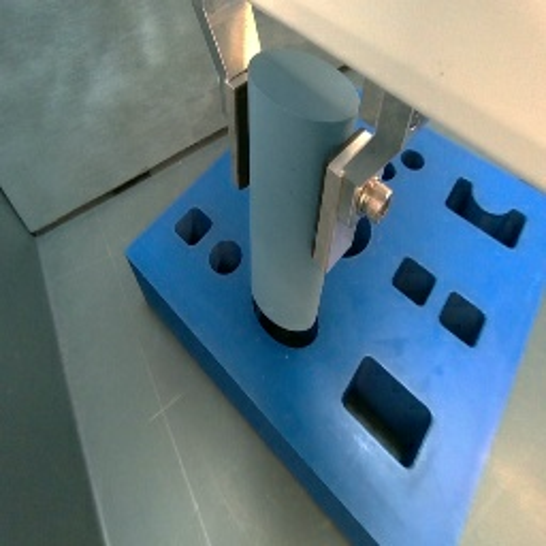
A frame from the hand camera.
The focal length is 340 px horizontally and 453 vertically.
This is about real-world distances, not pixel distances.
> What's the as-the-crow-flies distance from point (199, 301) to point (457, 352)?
Approximately 0.157 meters.
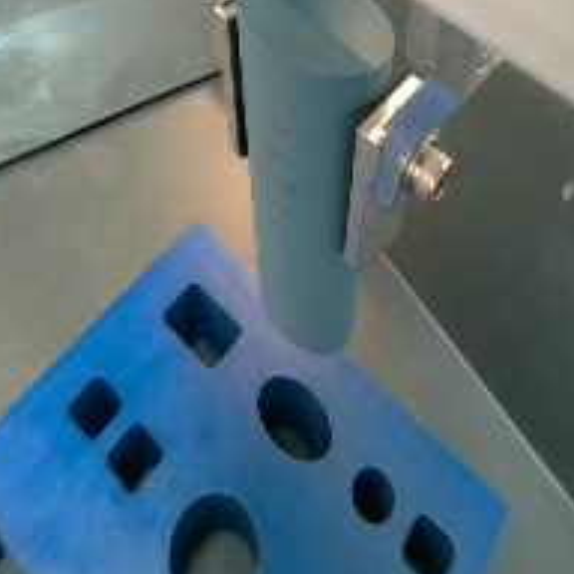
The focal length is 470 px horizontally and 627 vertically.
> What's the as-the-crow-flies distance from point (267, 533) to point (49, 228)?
Approximately 0.261 meters.
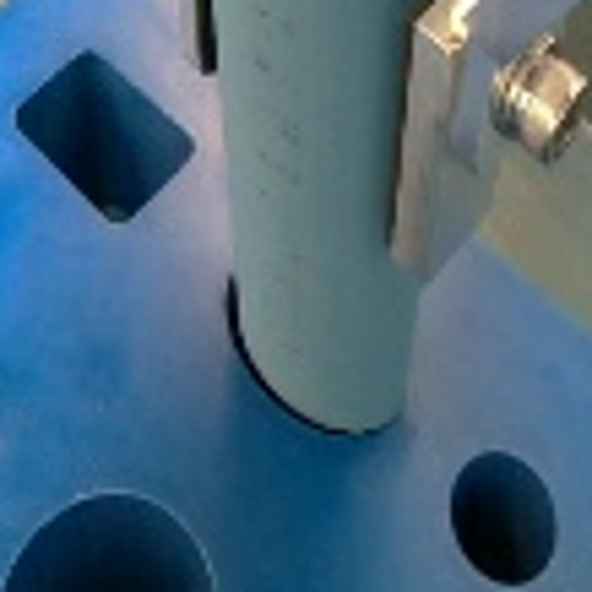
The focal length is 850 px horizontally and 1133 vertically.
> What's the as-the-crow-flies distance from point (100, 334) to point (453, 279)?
Approximately 0.084 meters.
